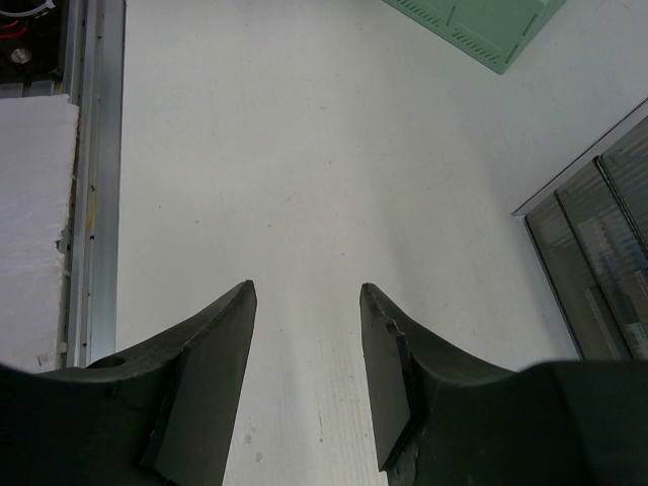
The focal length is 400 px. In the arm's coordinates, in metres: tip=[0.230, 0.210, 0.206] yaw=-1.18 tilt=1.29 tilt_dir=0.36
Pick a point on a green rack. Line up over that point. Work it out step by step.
Green rack: at (491, 30)
Where the gripper would land: (294, 359)
Gap right in the image ≈ 0.195 m
Gap up in the image ≈ 0.335 m
Image right, in the arm's axes = (cos(yaw), sin(yaw)) = (cos(-1.18), sin(-1.18)) = (0.381, -0.925)
Image up, in the arm's axes = (-sin(yaw), cos(yaw)) = (0.925, 0.381)
Move = gap right * image right + gap up * image up = 0.195 * (0.381, -0.925) + 0.335 * (0.925, 0.381) = (0.384, -0.053) m
Target = tip + move = (0.230, 0.210) + (0.384, -0.053) = (0.614, 0.157) m
Length of the move = sqrt(0.384^2 + (-0.053)^2) = 0.388 m
Lined up to begin with (within 0.02 m)? 0.388 >= 0.02, so no
